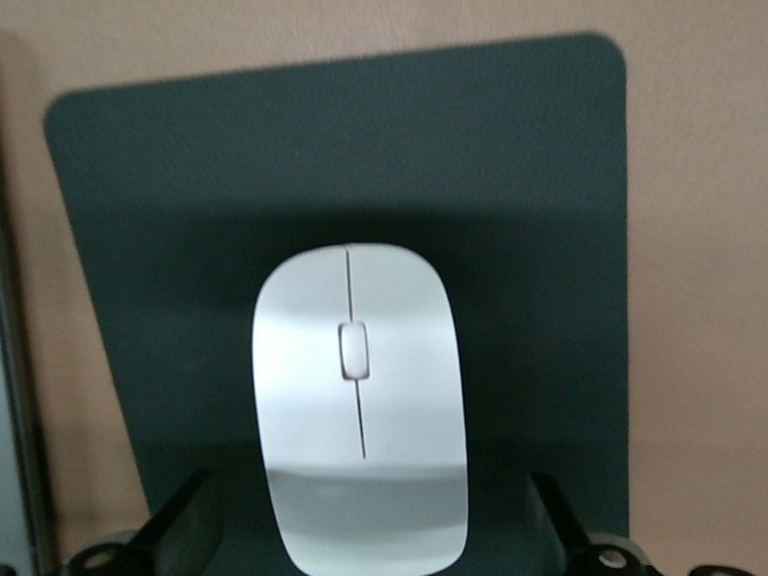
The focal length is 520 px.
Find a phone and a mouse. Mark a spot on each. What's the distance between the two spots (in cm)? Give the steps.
Phone: at (13, 532), depth ≈ 15.8 cm
Mouse: at (357, 379), depth ≈ 13.6 cm
Offset in the image plane ≈ 11.9 cm
Depth offset = 15.8 - 13.6 = 2.2 cm
Distance = √(offset in the image plane² + depth offset²) = √(11.9² + 2.2²) = 12.1 cm
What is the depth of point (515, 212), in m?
0.152
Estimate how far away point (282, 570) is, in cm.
17.9
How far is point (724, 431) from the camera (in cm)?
17.4
